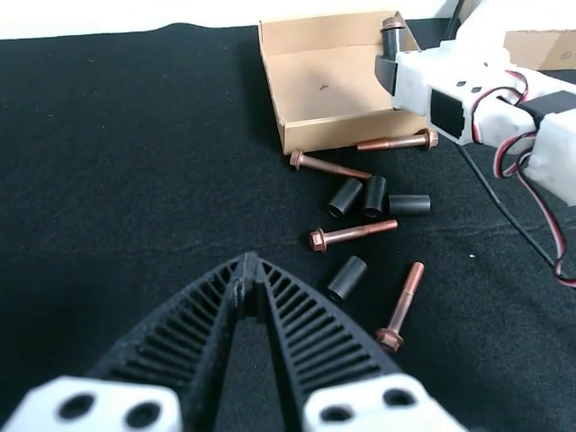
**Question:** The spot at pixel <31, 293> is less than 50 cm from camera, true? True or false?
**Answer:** true

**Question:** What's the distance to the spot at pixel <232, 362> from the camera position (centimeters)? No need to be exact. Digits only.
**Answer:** 28

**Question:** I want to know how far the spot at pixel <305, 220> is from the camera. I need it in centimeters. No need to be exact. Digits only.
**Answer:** 34

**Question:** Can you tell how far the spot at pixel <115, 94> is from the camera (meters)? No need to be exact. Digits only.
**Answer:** 0.41

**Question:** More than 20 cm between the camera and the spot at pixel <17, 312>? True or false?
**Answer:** true

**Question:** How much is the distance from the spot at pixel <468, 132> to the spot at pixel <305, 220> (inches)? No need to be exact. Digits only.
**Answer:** 6

